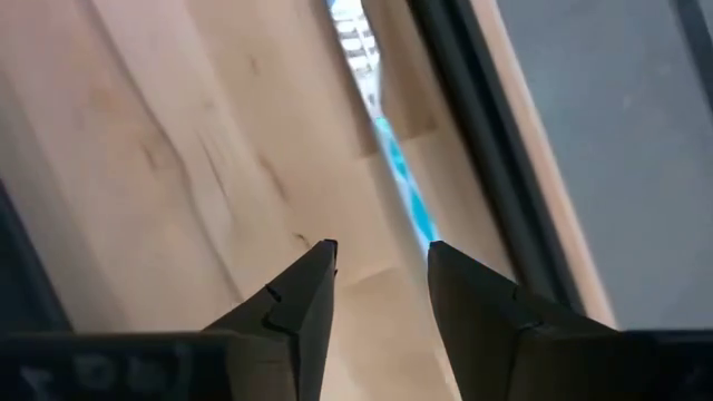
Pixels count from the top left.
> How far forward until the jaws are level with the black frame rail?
The black frame rail lies ahead of the gripper tips, along the gripper axis, by 6.8 centimeters.
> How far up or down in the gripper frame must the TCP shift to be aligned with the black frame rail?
Aligning the fingers with the black frame rail, as seen in the wrist camera, takes a vertical move of 1.0 centimeters up.
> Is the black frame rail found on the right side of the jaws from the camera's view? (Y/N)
Y
